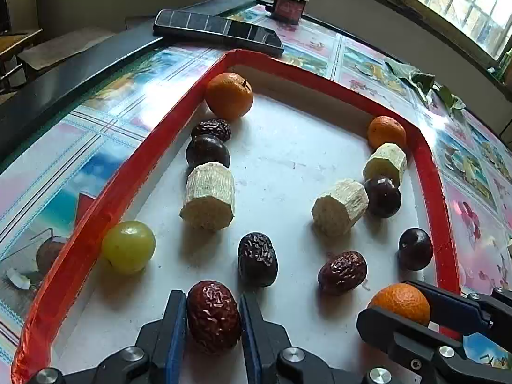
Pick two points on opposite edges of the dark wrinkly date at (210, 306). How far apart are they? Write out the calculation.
Physical span ~ 3.1 cm
Endpoints: (206, 280), (219, 354)
Apparent span = sqrt((219 - 206)**2 + (354 - 280)**2) = 75 px
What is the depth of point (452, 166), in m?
0.259
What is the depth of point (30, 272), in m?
0.128
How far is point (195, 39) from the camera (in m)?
0.297
